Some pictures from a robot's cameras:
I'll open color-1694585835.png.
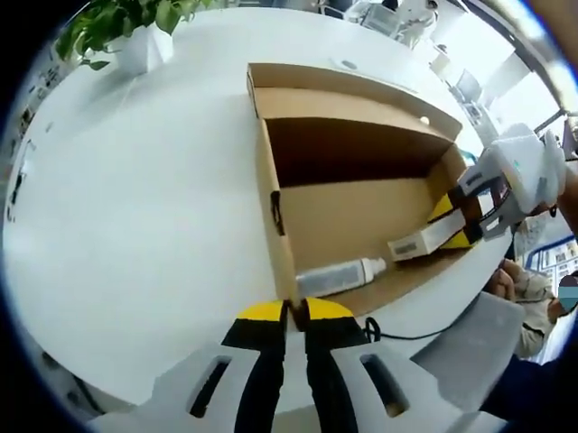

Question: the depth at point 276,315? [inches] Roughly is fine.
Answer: 3 inches

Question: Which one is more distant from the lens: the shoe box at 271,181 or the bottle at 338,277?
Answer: The bottle

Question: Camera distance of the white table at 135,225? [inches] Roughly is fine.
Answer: 6 inches

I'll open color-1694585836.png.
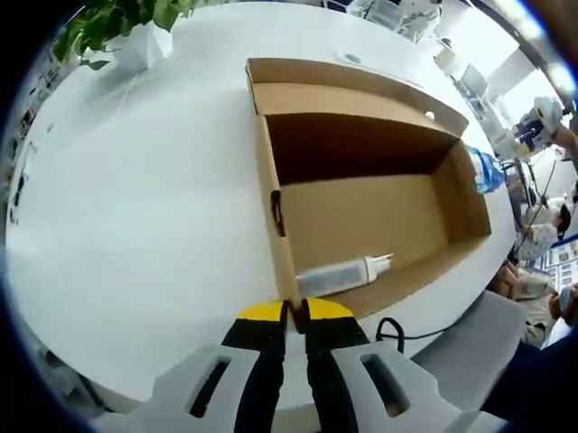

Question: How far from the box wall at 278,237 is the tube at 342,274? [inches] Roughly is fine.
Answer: 3 inches

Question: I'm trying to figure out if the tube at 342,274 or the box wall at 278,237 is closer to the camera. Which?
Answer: The box wall

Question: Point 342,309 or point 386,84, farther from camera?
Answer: Point 386,84

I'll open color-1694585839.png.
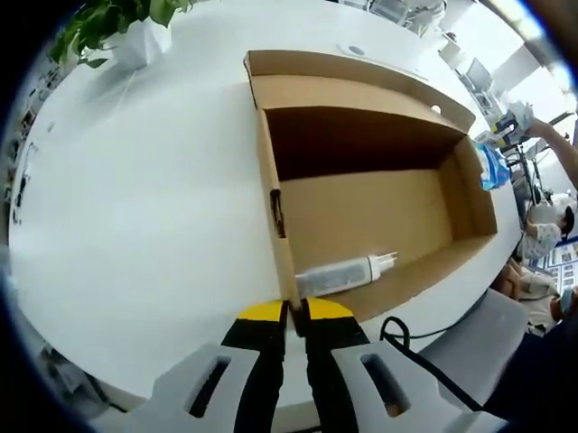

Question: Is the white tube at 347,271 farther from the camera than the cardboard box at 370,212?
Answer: No

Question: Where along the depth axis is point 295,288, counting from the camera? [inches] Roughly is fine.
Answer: 4 inches

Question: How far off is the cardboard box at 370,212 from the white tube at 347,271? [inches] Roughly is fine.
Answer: 3 inches

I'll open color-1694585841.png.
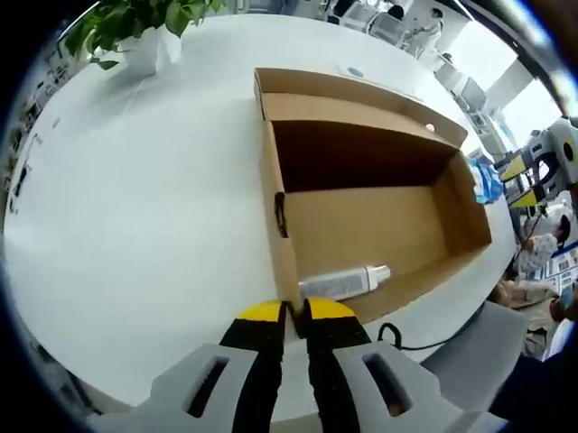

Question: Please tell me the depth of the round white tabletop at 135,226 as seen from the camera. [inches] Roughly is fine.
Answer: 6 inches

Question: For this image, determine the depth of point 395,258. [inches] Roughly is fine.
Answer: 8 inches

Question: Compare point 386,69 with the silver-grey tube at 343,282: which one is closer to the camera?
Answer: The silver-grey tube at 343,282

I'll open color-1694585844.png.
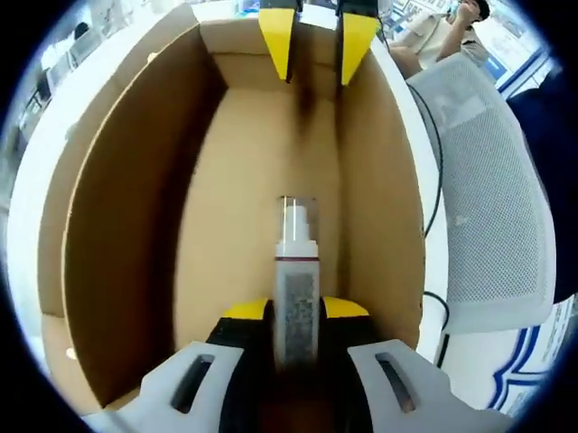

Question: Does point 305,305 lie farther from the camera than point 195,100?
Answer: No

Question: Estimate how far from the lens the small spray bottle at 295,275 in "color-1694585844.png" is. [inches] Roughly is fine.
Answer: 4 inches

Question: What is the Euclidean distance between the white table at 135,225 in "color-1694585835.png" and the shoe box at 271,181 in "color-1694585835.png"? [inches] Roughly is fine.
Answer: 7 inches

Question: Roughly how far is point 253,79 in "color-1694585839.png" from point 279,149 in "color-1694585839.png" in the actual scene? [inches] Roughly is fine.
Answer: 4 inches

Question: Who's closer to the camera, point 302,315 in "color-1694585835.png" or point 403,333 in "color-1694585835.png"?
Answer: Point 302,315 in "color-1694585835.png"

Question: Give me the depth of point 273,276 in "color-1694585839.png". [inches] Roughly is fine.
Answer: 7 inches

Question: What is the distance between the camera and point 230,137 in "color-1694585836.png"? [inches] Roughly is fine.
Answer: 8 inches

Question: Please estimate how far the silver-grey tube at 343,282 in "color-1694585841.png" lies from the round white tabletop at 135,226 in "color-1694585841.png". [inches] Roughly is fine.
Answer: 9 inches

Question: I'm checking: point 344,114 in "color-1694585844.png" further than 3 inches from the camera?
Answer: Yes

